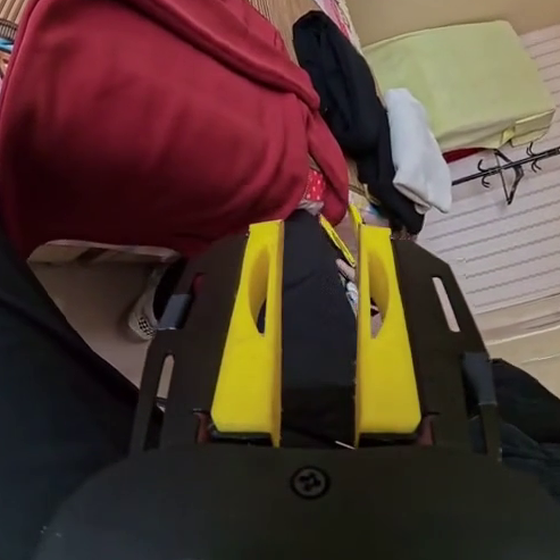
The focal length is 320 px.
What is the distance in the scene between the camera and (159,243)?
54.8cm

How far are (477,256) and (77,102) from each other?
2.667 metres

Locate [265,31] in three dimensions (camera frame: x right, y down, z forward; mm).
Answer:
(-43, -465, 492)

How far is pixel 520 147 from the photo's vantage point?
1890 mm

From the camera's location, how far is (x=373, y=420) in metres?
0.066

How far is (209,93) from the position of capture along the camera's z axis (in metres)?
0.336

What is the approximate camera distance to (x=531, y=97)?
61.82 inches

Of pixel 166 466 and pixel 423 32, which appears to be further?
pixel 423 32

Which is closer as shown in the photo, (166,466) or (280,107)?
(166,466)

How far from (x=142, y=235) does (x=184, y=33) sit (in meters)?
0.303

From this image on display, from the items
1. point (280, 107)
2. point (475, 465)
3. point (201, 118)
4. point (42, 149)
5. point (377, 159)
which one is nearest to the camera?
point (475, 465)

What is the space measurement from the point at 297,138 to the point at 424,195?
1.527 feet

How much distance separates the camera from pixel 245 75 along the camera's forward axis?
15.73 inches

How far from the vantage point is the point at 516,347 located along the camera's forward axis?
131.3 centimetres

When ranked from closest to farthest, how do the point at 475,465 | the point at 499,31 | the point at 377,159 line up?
1. the point at 475,465
2. the point at 377,159
3. the point at 499,31

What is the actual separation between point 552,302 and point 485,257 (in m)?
0.665

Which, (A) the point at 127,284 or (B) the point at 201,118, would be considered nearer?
(B) the point at 201,118

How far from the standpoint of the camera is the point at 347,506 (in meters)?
0.048

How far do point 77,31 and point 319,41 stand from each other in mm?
626

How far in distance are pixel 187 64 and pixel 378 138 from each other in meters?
0.579

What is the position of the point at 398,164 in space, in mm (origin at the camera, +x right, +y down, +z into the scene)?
(303, -295, 751)

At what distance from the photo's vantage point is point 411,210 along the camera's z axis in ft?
2.745

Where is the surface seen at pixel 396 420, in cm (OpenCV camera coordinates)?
(2.5, 3.2, 6.5)
